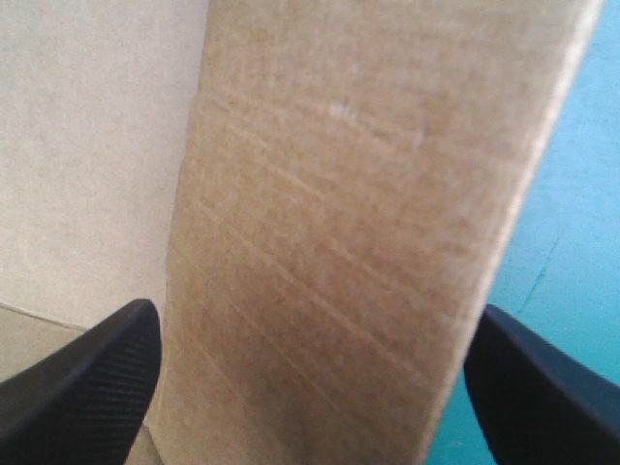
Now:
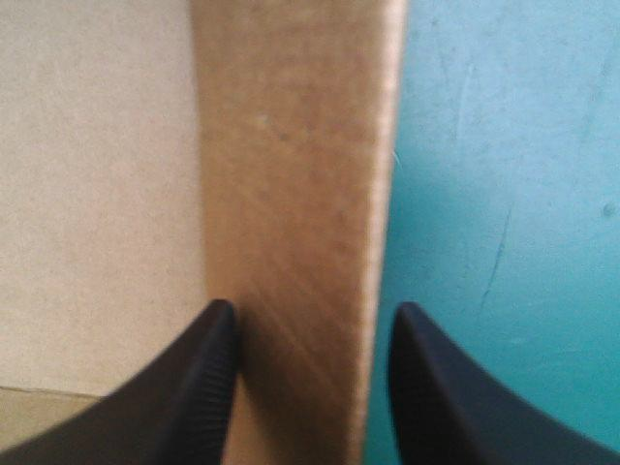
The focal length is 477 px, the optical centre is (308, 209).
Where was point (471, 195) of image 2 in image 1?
[525, 217]
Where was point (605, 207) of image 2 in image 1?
out of view
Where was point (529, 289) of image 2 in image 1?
[561, 314]
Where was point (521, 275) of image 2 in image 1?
[556, 300]
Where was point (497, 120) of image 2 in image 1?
[564, 151]
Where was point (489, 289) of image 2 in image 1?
[523, 308]
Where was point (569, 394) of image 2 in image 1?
hidden
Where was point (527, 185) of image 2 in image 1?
[580, 217]
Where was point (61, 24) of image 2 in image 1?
out of view
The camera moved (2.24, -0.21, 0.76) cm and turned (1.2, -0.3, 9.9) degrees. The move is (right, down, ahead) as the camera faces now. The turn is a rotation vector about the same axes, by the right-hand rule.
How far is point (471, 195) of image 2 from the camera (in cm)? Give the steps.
Same point in image 1: (525, 217)
Lens distortion: small
With the camera's turn undone = (525, 217) rotated by (-1.2, 0.3, -9.9) degrees = (527, 189)
Disparity in x = 527 - 471 = 56 px
Pixels from centre = 527 - 308 = 219 px
Depth = (focal length * move right - pixels from centre * move ahead) / disparity = (477 * 2.24 - 219 * 0.76) / 56 = (1068.48 - 166.44) / 56 = 902.04 / 56 = 16.1 cm
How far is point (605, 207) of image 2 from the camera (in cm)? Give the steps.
Same point in image 1: out of view, so can't triangulate
Depth by eye: about 16.4 cm
